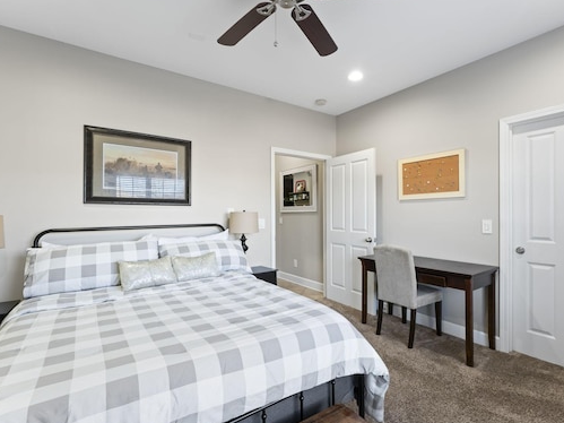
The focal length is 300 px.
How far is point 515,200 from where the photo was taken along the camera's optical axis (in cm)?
253

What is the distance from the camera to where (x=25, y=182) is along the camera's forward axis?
8.73 ft

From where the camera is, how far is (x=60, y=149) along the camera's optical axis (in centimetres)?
278

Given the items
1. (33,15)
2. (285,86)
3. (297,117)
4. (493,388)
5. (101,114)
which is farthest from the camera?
(297,117)

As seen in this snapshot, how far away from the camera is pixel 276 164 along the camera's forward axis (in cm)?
580

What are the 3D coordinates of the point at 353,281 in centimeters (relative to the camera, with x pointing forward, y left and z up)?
(389, -96, -92)

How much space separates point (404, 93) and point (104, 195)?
11.1 ft

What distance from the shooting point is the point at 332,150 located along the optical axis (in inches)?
176

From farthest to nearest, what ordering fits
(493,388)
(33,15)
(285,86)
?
(285,86) > (33,15) > (493,388)

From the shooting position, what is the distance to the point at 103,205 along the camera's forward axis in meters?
2.94

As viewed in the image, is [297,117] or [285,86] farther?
[297,117]

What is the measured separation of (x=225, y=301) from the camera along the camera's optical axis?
199 cm

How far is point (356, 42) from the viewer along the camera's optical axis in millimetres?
2535

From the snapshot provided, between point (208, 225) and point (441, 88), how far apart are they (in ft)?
9.67

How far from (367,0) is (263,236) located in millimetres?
2667

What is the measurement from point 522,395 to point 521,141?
80.5 inches

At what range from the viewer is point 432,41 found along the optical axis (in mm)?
2465

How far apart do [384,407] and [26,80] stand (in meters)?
3.71

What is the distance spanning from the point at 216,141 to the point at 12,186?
1774mm

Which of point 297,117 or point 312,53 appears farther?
point 297,117

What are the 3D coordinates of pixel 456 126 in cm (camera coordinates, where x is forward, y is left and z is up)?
(295, -182, 89)

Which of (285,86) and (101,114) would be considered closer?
(101,114)

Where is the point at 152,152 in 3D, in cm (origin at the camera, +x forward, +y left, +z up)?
(315, 129, 60)
